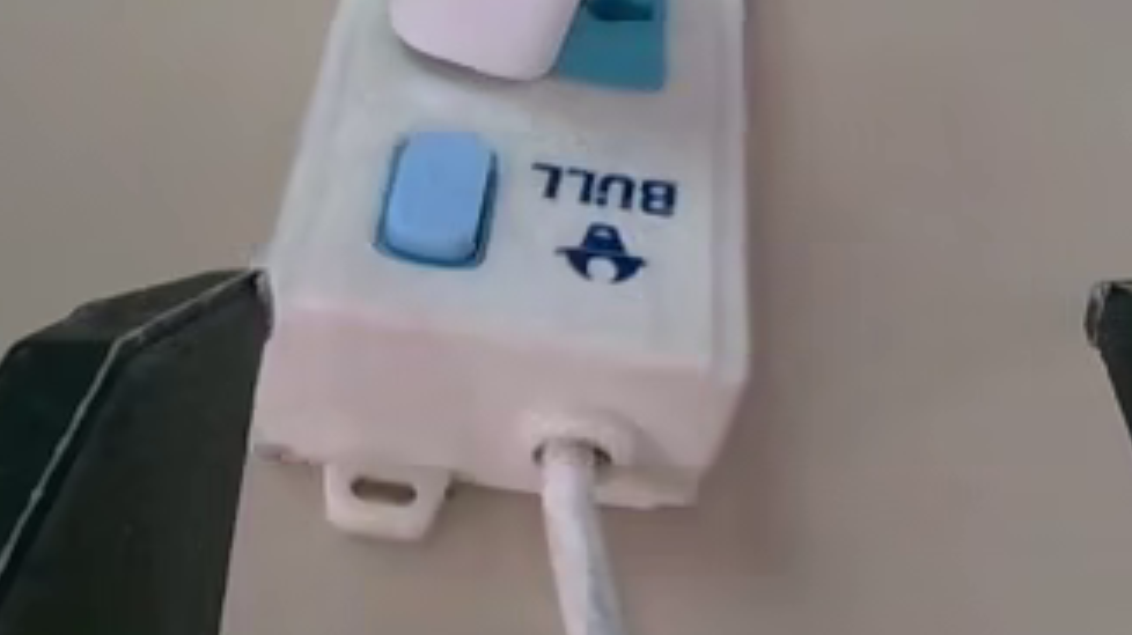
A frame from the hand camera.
**I'd like the distance from the camera to the switch at <439, 199>.**
166 millimeters

**What would you say the width of the switch at <439, 199> is?**
13 millimeters

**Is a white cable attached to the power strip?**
Yes, it is.

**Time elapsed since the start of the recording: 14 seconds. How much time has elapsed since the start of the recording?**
The elapsed time is 14 seconds.

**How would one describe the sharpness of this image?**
Slightly blurry and soft

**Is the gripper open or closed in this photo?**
The gripper is open.

